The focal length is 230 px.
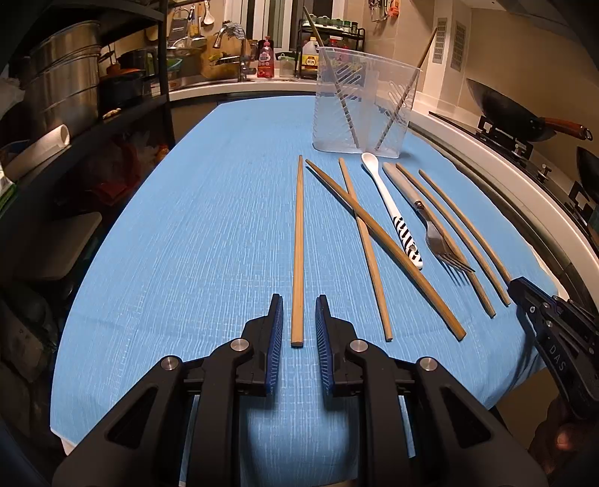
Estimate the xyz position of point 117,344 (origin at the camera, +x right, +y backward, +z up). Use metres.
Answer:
(-0.110, -0.097, -0.061)

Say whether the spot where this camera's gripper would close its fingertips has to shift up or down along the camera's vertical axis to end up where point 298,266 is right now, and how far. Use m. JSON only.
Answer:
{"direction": "up", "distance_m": 0.020}

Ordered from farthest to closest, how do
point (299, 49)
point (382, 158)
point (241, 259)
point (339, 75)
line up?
point (299, 49)
point (382, 158)
point (339, 75)
point (241, 259)

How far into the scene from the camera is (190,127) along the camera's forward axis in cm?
82.8

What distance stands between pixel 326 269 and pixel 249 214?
0.084 metres

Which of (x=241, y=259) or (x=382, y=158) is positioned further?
(x=382, y=158)

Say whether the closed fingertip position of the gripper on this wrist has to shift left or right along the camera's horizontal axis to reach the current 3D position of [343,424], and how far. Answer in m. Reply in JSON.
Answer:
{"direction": "right", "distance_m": 0.021}

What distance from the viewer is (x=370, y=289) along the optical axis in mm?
144

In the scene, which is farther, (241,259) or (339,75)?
(339,75)

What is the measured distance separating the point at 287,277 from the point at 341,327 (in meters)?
0.066

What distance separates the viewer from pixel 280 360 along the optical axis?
0.108 m

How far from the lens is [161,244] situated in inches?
6.34

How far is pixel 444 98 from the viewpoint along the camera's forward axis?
82.7 cm

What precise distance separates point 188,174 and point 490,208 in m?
0.416

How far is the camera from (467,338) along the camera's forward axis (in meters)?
0.114

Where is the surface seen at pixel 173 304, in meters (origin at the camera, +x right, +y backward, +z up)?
(-0.079, -0.124, -0.038)

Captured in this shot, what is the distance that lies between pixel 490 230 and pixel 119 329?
0.364m

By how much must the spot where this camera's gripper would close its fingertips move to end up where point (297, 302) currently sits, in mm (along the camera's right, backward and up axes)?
(-1, -2, 1)

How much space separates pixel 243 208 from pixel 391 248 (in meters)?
0.130

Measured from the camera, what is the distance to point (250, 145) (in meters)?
0.317

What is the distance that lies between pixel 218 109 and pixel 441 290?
2.165 ft

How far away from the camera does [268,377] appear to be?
0.211ft

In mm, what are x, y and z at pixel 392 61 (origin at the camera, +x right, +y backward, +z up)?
(126, -223, 249)

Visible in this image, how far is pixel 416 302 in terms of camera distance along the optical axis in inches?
5.41

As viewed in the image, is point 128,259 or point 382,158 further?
point 382,158

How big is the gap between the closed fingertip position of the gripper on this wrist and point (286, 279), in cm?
2.2

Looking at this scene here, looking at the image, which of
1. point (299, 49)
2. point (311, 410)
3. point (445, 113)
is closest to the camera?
point (311, 410)
